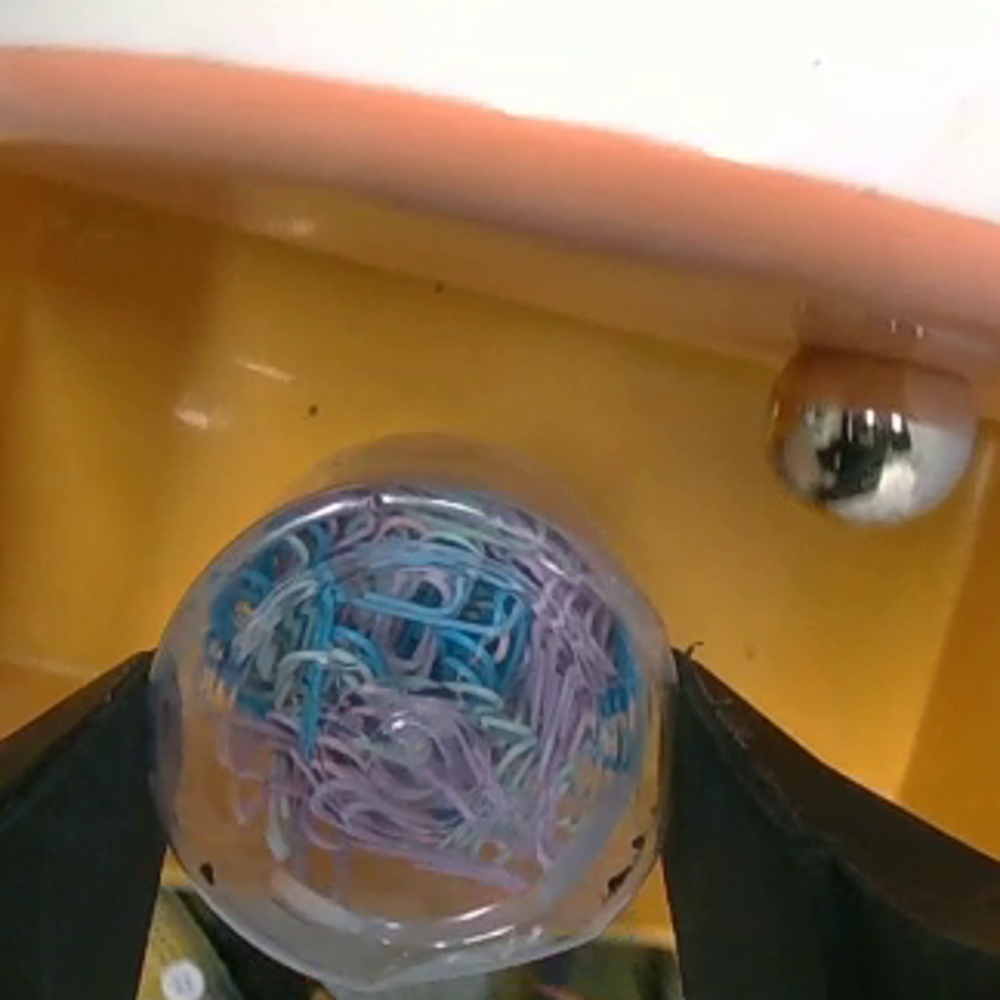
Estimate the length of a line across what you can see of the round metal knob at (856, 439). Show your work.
Real size ~ 2.2 cm
Edges: (773, 425), (970, 458)
Apparent size = sqrt((970 - 773)**2 + (458 - 425)**2) = 200 px
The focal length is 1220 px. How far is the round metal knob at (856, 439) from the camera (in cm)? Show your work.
Depth = focal length * real size / apparent size = 1220 * 2.2 / 200 = 13.4 cm
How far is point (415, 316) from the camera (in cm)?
23.7
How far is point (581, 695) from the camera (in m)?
0.136
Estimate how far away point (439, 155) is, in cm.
9.0
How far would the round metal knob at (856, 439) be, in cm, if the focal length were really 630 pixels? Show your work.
Depth = focal length * real size / apparent size = 630 * 2.2 / 200 = 6.9 cm
